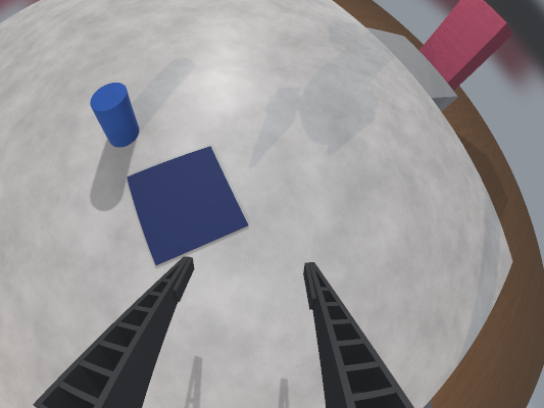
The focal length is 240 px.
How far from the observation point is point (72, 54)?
22.2 centimetres

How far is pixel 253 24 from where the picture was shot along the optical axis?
1.053 ft

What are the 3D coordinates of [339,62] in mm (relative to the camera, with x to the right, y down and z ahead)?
(110, -230, 333)

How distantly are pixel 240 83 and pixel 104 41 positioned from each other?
24.2 centimetres

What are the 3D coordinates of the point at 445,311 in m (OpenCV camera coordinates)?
(0.220, 0.134, 0.225)

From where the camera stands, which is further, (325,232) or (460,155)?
(460,155)

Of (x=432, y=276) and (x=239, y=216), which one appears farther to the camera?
(x=432, y=276)

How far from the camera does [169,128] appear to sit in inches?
8.57

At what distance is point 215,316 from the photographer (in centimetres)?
17.1

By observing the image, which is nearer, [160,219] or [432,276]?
[160,219]

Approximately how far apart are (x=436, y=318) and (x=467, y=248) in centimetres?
13.1

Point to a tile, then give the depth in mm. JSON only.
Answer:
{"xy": [185, 204], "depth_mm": 194}

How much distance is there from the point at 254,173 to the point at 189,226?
0.255ft

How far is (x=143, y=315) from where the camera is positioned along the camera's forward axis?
0.08 meters

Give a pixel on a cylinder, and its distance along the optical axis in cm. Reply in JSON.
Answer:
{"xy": [115, 114], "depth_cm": 15.9}

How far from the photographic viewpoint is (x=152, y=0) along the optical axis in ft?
1.00

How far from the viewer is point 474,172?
1.133 feet

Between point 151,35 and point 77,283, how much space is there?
13.42 inches

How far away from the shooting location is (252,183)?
0.22 m
